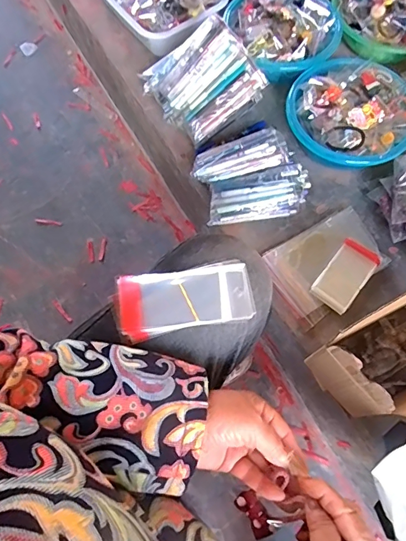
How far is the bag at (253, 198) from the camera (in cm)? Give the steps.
Endpoints: (210, 210), (310, 184)
Real size ≈ 17.6 cm
Size in pixels = sqrt((310 - 210)^2 + (210 - 184)^2) = 103 px
Focal length ≈ 420 px
Distance = focal length * real size / size in pixels = 420 * 17.6 / 103 = 71.8 cm
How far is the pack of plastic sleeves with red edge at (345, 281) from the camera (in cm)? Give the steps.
Endpoints: (366, 247), (324, 304)
Real size ≈ 11.4 cm
Size in pixels = sqrt((366 - 324)^2 + (304 - 247)^2) = 71 px
Distance = focal length * real size / size in pixels = 420 * 11.4 / 71 = 67.4 cm
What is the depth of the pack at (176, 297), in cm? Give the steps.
Endpoints: (115, 311), (252, 292)
Real size ≈ 12.8 cm
Size in pixels = sqrt((252 - 115)^2 + (311 - 292)^2) = 138 px
Distance = focal length * real size / size in pixels = 420 * 12.8 / 138 = 39.0 cm
